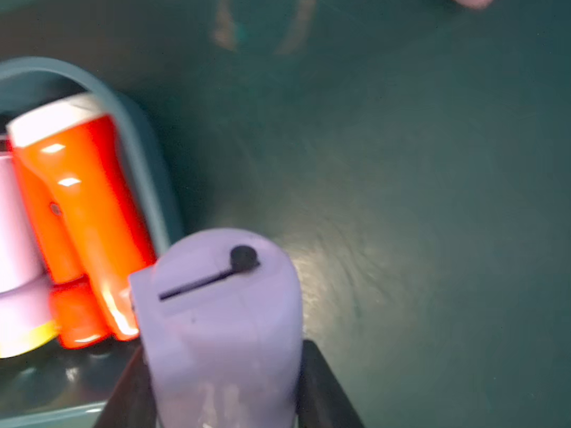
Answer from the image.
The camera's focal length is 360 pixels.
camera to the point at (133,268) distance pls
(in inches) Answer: 6.9 inches.
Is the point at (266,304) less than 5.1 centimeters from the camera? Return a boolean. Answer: False
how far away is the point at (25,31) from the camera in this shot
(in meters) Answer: 0.186 meters.
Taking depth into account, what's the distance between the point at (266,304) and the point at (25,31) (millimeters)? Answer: 229 millimeters.
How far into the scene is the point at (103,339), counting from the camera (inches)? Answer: 8.0 inches.
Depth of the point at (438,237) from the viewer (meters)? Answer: 0.236 meters.
